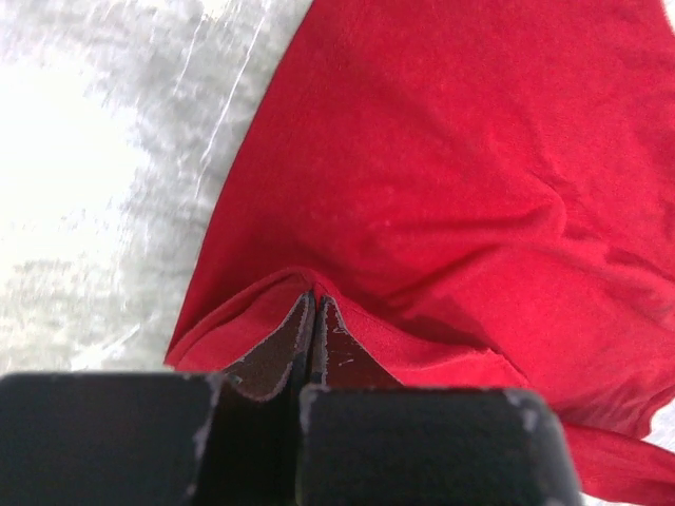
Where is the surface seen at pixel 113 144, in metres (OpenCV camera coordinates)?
(-0.100, -0.050, 0.185)

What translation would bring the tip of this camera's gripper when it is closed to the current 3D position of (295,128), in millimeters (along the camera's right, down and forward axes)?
(-14, -82, 59)

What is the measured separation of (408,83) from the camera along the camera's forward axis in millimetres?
217

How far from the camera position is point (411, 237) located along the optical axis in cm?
26.4

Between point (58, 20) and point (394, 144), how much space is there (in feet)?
0.529

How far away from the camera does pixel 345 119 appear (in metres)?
0.215

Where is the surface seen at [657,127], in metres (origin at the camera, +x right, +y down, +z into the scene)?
(0.232, -0.093, 0.294)

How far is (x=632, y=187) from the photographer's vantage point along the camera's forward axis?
0.317 meters

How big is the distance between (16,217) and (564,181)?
1.063 ft

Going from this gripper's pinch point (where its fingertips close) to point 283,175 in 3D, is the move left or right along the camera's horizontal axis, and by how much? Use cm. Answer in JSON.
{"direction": "left", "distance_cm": 2.2}

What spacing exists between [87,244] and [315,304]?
0.135 metres

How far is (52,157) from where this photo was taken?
0.179 meters

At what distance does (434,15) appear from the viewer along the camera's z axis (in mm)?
205

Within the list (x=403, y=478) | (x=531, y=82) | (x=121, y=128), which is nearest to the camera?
(x=403, y=478)

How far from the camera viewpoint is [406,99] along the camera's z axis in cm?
22.1

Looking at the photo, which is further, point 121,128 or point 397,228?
point 397,228

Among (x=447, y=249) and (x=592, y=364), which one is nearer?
(x=447, y=249)

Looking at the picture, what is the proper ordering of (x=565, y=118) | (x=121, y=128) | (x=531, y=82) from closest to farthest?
(x=121, y=128) < (x=531, y=82) < (x=565, y=118)

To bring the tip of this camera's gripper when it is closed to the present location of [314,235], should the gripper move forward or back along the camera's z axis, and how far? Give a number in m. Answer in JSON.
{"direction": "forward", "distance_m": 0.092}

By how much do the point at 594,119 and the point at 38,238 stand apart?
0.333 metres

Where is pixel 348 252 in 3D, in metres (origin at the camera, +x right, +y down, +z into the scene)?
(0.008, -0.002, 0.254)

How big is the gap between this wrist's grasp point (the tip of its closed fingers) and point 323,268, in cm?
10.4

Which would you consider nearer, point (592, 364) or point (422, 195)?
point (422, 195)

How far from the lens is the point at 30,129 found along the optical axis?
0.563 ft

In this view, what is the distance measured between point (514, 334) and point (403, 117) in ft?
0.739

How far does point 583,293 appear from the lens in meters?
0.360

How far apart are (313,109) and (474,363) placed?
0.791ft
